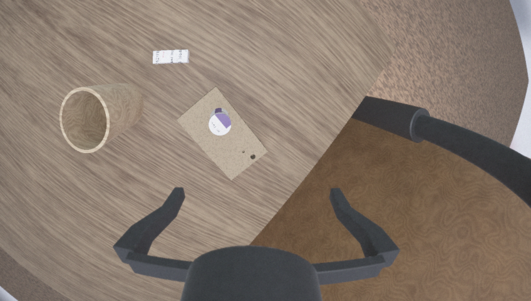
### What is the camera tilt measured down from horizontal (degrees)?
about 68°

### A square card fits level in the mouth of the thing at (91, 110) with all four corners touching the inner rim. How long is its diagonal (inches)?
about 2.9 inches

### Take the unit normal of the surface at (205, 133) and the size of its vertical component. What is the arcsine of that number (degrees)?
about 90°

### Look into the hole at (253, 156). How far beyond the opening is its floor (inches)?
about 0.6 inches

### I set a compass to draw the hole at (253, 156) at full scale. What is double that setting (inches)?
about 0.3 inches

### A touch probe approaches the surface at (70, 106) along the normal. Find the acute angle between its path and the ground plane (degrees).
about 0°

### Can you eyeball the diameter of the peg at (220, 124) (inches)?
about 1.1 inches

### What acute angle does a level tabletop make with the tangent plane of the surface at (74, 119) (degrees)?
about 90°

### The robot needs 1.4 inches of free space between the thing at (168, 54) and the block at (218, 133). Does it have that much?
yes

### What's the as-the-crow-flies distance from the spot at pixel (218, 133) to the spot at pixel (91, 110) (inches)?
about 8.4 inches

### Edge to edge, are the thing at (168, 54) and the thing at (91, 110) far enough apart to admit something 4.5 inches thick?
no

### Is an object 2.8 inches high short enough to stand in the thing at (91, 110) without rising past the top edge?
yes

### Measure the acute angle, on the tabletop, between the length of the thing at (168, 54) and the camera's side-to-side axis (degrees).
about 3°

